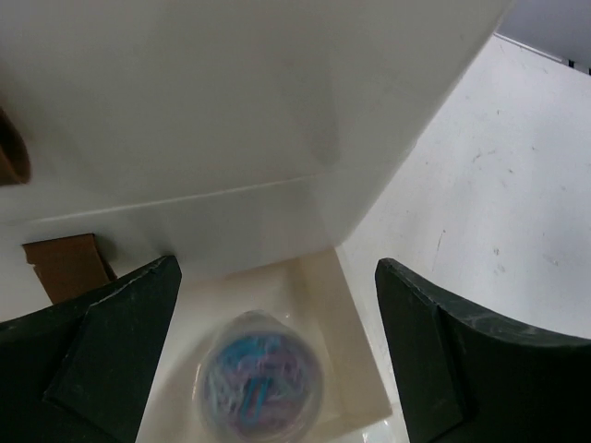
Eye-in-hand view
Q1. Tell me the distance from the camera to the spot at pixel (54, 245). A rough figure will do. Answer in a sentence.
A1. Looking through the camera, the spot at pixel (54, 245) is about 11 cm away.

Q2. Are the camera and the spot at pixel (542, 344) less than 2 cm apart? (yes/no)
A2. No

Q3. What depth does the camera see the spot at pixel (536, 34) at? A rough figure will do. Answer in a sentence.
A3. Looking through the camera, the spot at pixel (536, 34) is about 52 cm away.

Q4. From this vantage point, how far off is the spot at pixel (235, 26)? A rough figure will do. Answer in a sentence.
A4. The estimated depth of the spot at pixel (235, 26) from the camera is 7 cm.

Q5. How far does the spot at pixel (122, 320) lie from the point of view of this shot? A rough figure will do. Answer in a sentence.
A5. The distance between the lens and the spot at pixel (122, 320) is 10 cm.

